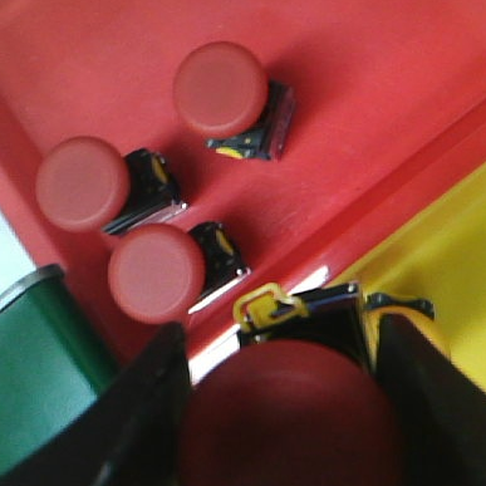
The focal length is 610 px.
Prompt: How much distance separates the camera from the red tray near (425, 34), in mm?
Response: about 294mm

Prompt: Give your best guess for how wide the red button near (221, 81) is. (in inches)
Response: about 1.4in

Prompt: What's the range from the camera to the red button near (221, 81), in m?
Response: about 0.228m

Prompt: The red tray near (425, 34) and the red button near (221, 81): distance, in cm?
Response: about 11.7cm

